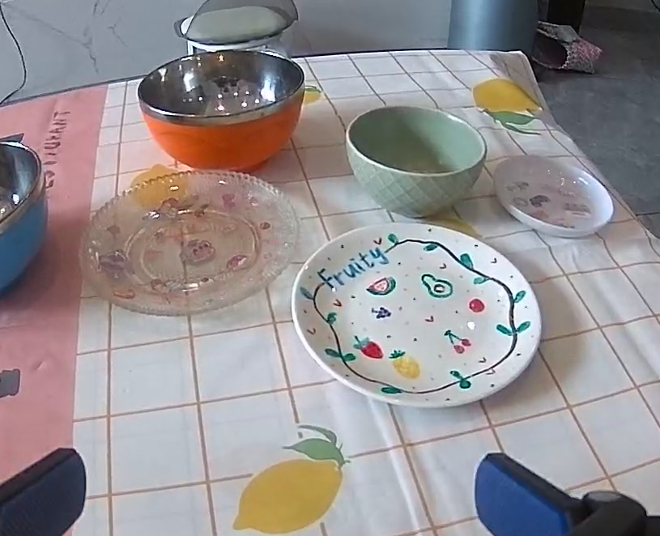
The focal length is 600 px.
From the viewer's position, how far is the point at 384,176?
0.383 metres

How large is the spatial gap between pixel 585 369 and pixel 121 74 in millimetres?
1504

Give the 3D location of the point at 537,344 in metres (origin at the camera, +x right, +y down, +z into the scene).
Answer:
(0.115, 0.041, 0.321)

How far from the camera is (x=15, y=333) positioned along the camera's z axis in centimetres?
33.6

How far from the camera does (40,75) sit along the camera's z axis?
1.453 metres

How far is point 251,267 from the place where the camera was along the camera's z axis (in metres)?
0.374

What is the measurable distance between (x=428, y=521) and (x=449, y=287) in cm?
15.2

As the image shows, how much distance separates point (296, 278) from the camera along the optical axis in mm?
356

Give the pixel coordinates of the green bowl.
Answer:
(415, 159)

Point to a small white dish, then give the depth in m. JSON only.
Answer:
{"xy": [552, 195], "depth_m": 0.446}

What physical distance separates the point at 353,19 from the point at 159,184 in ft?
4.286

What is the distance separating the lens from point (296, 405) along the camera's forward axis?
30.6cm

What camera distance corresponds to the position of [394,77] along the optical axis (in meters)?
0.605

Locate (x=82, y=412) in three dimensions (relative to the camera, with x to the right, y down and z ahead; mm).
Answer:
(-130, 75, 296)

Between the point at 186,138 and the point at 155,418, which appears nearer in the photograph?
the point at 155,418

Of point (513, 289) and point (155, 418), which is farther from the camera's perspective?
point (513, 289)

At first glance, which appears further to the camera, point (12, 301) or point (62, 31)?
point (62, 31)

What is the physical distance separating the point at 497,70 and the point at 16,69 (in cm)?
132.8

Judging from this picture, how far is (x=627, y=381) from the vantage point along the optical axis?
0.318m
